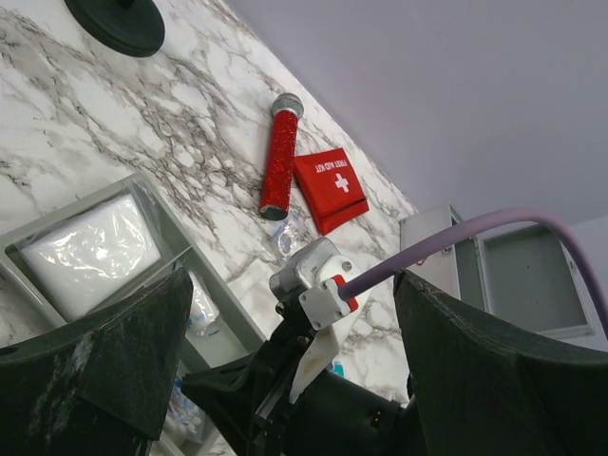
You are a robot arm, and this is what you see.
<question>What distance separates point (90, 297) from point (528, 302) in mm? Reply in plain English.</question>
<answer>The distance of point (90, 297) from point (528, 302) is about 778 millimeters.</answer>
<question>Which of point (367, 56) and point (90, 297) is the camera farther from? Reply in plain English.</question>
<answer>Seen from the camera, of point (367, 56) and point (90, 297) the further one is point (367, 56).</answer>
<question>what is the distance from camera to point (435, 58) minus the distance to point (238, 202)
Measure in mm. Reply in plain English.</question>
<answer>The depth gap between point (238, 202) and the farther point (435, 58) is 165 millimeters.</answer>
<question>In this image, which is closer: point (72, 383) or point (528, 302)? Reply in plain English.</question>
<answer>Comparing point (72, 383) with point (528, 302), the nearer to the camera is point (72, 383).</answer>
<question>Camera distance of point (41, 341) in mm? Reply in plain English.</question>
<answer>Judging by eye, point (41, 341) is 81 millimeters from the camera.</answer>
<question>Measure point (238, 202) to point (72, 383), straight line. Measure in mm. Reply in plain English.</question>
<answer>Going straight from point (238, 202) to point (72, 383) covers 428 millimeters.</answer>
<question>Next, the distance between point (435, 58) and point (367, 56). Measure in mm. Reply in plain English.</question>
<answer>The real-world distance between point (435, 58) and point (367, 56) is approximately 121 millimeters.</answer>
